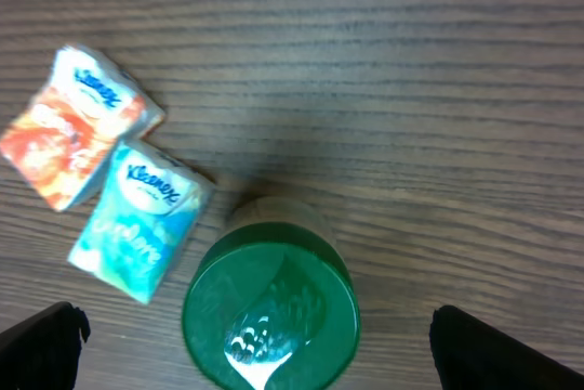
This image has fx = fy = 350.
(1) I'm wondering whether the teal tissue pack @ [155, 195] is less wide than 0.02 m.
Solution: nope
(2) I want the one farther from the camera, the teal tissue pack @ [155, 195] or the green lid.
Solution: the teal tissue pack
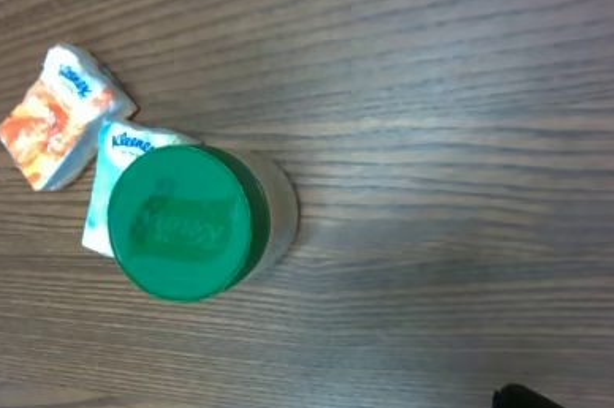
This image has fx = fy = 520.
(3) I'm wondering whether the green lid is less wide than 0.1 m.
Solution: yep
